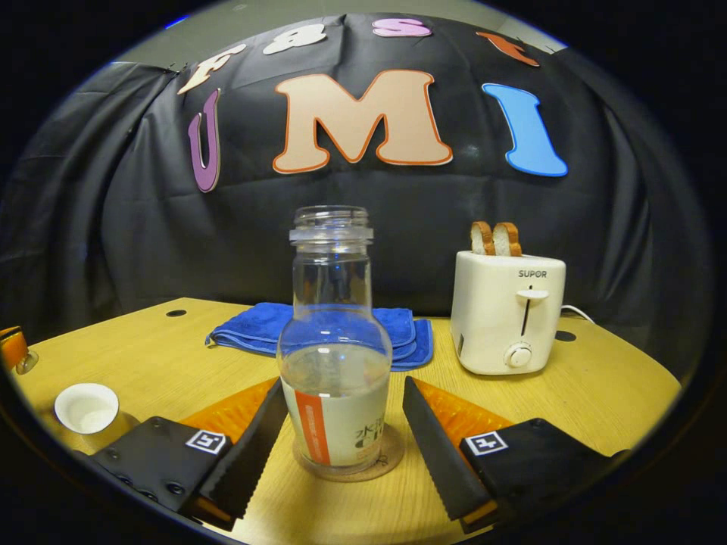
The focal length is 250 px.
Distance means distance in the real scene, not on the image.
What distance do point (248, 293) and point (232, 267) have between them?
0.086m

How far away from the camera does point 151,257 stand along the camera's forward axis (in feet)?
1.971

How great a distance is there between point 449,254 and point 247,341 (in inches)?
16.06

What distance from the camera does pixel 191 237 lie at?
0.549m

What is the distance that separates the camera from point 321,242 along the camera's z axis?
0.099 m

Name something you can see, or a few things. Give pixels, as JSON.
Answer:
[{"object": "upright clear water bottle", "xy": [334, 355]}]

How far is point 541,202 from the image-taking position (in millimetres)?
391

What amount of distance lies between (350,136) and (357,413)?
1.687 feet

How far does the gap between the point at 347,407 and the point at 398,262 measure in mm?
399

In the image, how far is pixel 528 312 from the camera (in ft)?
0.733

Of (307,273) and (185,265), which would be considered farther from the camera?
(185,265)

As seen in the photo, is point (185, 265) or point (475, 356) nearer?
point (475, 356)

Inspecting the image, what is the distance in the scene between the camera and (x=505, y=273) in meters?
0.231

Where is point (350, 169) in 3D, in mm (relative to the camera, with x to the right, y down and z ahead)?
(-24, -237, 446)

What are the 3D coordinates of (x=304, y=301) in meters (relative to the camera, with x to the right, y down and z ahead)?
(-0.026, 0.015, 0.104)

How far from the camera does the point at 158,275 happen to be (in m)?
0.612

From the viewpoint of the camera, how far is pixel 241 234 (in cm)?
52.3

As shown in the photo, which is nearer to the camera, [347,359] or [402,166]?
[347,359]
